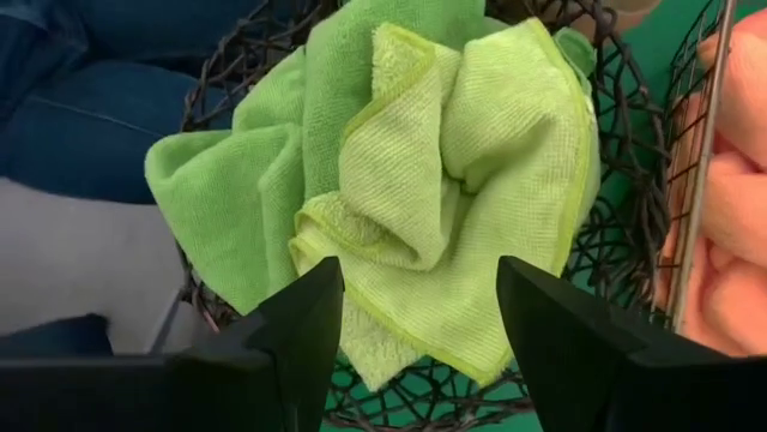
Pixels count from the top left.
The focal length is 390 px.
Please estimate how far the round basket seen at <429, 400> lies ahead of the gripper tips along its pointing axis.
Approx. 9.1 centimeters.

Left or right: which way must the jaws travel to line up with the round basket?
Right.

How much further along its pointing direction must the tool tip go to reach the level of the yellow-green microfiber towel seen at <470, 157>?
Approx. 8.4 centimeters.

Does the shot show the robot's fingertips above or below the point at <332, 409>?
Above.

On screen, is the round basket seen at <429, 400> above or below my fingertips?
Below.

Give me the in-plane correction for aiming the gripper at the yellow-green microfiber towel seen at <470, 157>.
3.1 centimeters to the right / 1.7 centimeters up.

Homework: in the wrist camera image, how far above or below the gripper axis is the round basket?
13.8 centimeters down.

